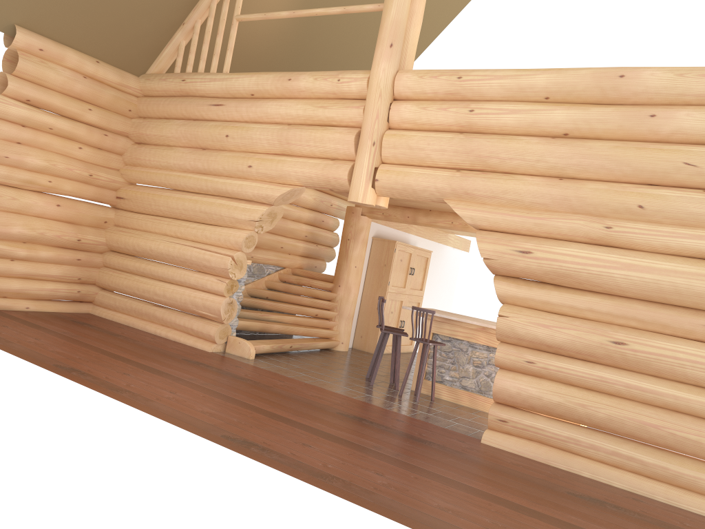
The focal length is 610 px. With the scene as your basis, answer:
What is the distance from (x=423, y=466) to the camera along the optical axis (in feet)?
18.9

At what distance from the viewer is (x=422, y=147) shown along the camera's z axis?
7953 millimetres

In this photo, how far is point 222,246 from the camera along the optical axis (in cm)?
981

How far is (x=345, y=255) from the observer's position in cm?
1231

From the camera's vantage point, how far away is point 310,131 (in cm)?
894

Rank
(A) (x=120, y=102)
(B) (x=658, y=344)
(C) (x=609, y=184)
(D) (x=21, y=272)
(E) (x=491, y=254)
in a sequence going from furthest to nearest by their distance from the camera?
(A) (x=120, y=102) > (D) (x=21, y=272) > (E) (x=491, y=254) > (C) (x=609, y=184) > (B) (x=658, y=344)

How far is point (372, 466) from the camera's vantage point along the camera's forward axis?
216 inches

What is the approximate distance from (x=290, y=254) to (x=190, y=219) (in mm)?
2953

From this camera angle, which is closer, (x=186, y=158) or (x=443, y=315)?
(x=443, y=315)

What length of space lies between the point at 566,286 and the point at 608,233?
0.78 metres

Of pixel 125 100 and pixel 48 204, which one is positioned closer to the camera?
pixel 48 204

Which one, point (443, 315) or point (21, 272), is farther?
point (21, 272)

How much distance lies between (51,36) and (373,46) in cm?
690

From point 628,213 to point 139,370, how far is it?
5935 mm

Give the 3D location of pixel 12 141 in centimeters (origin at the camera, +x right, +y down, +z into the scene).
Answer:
(-531, -192, 952)

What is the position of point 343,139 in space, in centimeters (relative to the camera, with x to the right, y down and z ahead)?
(-12, -176, 860)

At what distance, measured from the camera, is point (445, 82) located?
7905 millimetres

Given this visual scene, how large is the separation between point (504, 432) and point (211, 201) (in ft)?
19.0

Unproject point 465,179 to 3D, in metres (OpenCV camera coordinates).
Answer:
(1.41, -1.06, 7.59)

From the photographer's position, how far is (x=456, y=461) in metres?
6.12

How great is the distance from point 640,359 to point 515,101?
3.37 meters

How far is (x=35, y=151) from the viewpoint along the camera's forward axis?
9.80 meters

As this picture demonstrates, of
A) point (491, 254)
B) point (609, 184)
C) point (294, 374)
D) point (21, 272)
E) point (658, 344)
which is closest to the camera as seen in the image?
point (658, 344)
